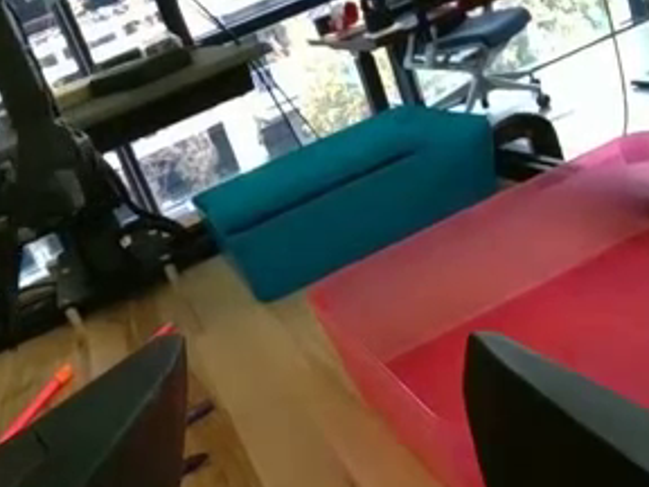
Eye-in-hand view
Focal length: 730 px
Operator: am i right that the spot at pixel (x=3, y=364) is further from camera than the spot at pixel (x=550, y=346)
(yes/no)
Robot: yes
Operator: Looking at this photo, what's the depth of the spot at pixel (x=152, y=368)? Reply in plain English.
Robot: The camera is 3.5 inches from the spot at pixel (x=152, y=368).
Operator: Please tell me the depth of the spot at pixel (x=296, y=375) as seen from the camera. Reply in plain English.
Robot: It's roughly 19.3 inches from the lens.
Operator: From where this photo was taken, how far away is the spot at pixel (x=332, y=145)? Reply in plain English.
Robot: Depth: 30.6 inches.
